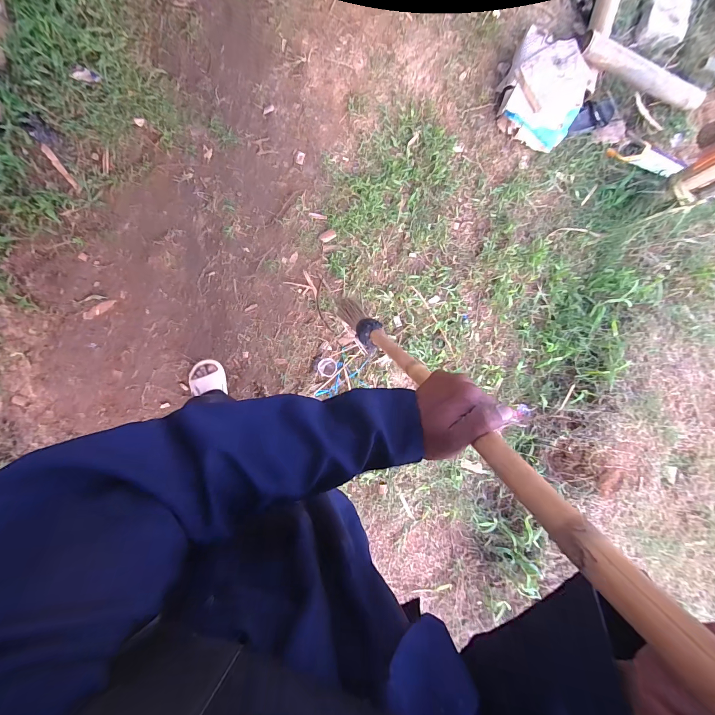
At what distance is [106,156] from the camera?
3.465 feet

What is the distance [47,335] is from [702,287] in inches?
97.08

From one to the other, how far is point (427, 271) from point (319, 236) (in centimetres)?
43.8

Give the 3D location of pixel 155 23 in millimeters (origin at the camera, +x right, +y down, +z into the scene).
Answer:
(-633, -1046, 1044)

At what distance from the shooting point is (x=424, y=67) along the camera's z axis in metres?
1.27

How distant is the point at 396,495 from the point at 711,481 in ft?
4.10

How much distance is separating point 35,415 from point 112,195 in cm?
75.1

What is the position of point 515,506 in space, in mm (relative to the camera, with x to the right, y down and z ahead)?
(623, 588, 1316)

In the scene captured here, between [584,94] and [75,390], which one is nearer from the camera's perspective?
[75,390]

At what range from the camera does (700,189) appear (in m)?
1.19

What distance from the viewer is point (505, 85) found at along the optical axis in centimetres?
129.5

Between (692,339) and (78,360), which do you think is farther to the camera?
(692,339)

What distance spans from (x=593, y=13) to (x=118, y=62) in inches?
70.50

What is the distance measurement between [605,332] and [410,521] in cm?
106.8

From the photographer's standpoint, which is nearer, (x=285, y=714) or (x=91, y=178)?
(x=285, y=714)

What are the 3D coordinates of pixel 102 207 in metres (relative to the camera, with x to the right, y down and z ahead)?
(-0.819, -0.483, 1.072)

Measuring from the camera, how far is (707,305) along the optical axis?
4.688ft

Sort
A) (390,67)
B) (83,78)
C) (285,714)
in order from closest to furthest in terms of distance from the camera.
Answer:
(285,714) → (83,78) → (390,67)

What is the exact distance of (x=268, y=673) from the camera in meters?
0.17

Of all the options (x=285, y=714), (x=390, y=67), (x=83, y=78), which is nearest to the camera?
(x=285, y=714)

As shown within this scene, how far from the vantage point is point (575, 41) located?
4.132 ft

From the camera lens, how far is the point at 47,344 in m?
1.06

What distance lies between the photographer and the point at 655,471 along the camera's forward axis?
1276mm
